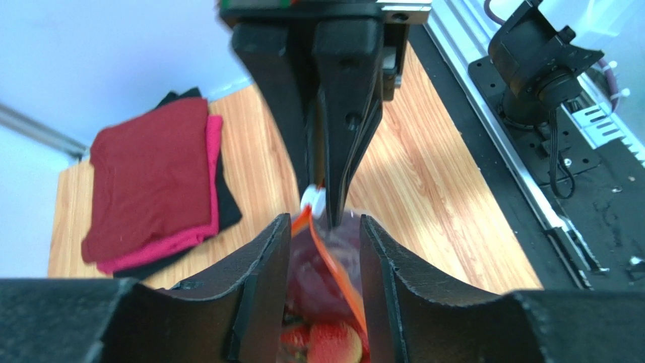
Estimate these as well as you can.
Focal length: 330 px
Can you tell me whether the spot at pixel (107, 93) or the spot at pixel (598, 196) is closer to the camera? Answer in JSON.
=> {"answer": "spot at pixel (598, 196)"}
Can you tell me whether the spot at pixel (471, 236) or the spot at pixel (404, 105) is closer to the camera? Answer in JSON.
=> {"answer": "spot at pixel (471, 236)"}
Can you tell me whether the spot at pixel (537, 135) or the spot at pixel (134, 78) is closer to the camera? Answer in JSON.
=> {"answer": "spot at pixel (537, 135)"}
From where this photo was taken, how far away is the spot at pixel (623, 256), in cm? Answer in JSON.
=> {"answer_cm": 33.7}
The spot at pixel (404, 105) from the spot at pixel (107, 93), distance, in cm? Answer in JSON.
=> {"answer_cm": 53.1}
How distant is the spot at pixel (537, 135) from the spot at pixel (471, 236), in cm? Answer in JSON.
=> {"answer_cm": 15.2}
